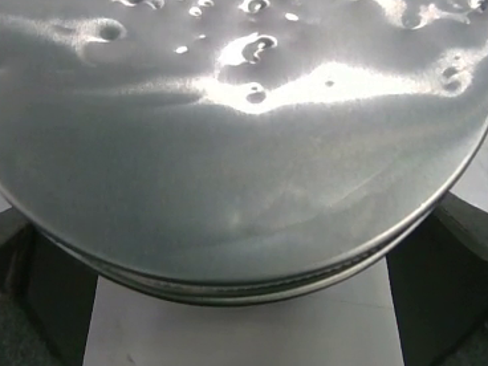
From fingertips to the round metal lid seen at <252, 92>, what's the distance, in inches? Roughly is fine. Roughly 3 in.
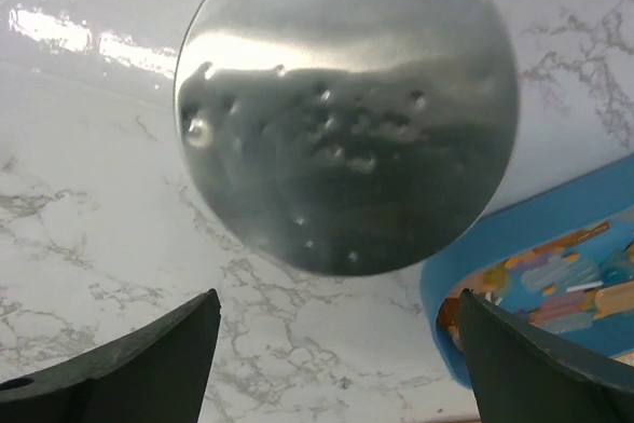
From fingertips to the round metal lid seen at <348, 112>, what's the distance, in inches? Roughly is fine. Roughly 3 in.
